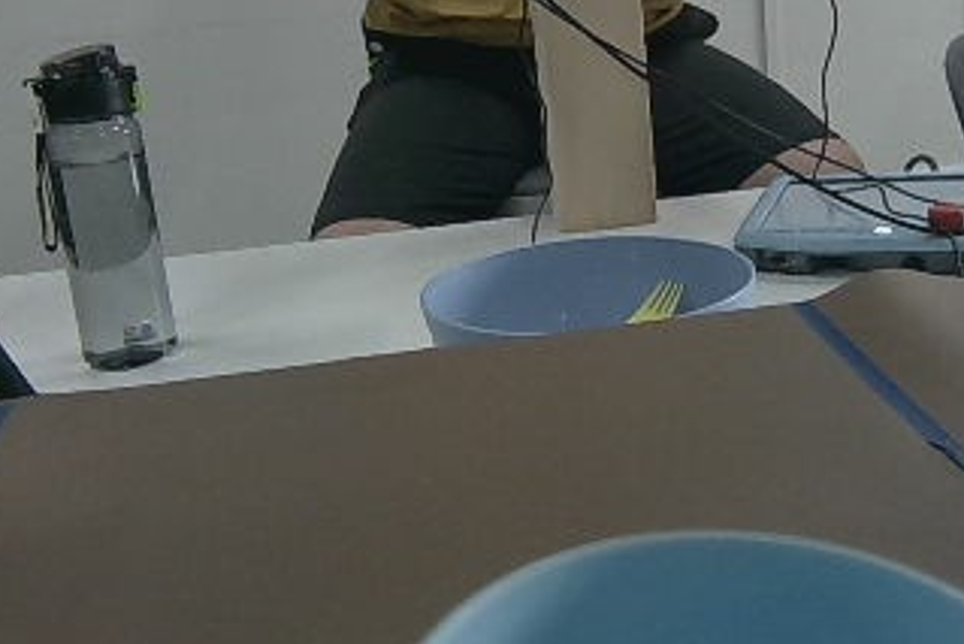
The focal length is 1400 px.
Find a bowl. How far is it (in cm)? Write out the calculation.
Pixel: (557, 288)
Endpoints: (421, 305), (747, 261)
Size in the image = sqrt((747 - 421)^2 + (305 - 261)^2) = 329 px
Real size ≈ 19.7 cm
Depth = focal length * real size / size in the image = 1400 * 19.7 / 329 = 83.8 cm
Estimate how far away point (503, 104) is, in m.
1.64
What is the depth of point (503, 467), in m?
0.56
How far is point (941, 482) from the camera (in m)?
0.52
